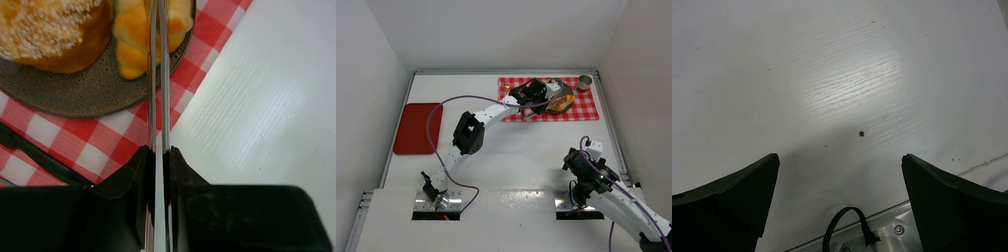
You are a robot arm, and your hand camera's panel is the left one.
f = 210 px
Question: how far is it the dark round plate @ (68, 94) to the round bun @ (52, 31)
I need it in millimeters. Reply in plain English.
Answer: 81 millimeters or so.

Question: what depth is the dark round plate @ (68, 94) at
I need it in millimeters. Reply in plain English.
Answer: 221 millimeters, roughly.

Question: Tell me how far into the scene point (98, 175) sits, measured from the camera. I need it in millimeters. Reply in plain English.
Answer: 237 millimeters.

